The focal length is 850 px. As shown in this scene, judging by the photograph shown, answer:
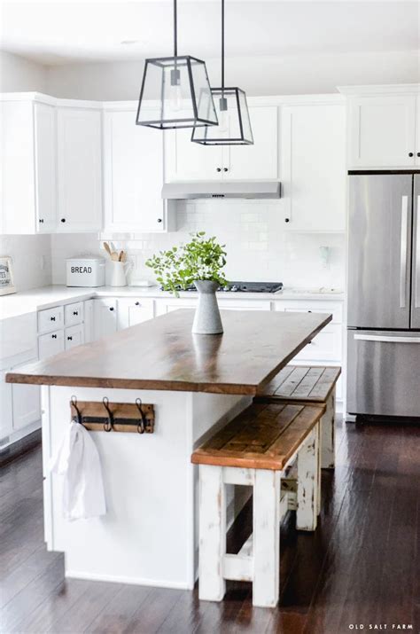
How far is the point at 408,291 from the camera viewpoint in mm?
5996

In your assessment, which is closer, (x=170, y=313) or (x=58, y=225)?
(x=170, y=313)

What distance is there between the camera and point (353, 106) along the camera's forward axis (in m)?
6.00

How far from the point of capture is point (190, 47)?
6.52 meters

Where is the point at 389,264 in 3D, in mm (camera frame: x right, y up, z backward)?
(1273, 371, -6012)

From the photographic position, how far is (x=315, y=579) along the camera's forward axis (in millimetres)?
3488

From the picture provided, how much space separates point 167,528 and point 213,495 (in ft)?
1.01

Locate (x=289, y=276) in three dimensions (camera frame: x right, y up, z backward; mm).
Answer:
(655, 336, -6992)

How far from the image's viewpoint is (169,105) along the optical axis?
11.0 ft

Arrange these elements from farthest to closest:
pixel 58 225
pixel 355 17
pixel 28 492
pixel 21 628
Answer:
1. pixel 58 225
2. pixel 355 17
3. pixel 28 492
4. pixel 21 628

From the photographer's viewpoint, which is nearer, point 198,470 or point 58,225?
point 198,470

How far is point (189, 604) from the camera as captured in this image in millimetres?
3260

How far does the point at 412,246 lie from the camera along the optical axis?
235 inches

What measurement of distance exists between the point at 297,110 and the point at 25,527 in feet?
12.7

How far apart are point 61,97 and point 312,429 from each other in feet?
14.5

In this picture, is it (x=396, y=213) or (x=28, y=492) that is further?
(x=396, y=213)

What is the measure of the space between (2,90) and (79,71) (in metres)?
0.90

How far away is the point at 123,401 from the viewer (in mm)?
3418

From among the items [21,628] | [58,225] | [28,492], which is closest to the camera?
[21,628]

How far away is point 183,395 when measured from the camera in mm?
3348

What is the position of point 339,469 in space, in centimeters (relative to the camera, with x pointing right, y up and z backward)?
(77, -90, -501)

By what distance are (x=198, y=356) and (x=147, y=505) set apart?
0.68 metres

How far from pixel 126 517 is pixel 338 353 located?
3228 mm
